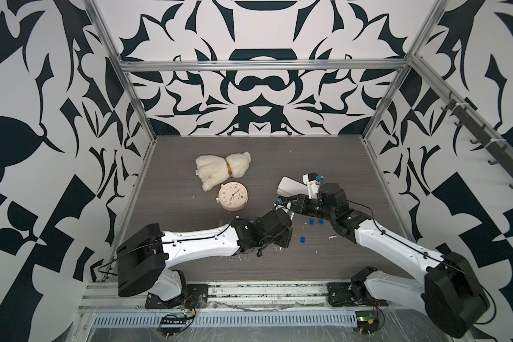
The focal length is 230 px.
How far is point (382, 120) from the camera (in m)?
1.149
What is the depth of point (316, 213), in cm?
71.5
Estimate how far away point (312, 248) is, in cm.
86.5
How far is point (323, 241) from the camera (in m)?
0.875
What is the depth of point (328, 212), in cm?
68.8
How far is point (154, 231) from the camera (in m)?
0.449
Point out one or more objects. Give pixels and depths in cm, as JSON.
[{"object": "cream plush dog toy", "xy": [212, 170], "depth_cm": 96.4}, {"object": "pink round alarm clock", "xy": [233, 196], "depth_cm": 96.9}, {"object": "aluminium base rail", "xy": [299, 298], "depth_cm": 75.6}]
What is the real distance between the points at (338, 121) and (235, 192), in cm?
67.5
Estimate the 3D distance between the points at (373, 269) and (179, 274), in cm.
57.8
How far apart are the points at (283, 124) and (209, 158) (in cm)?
45.8
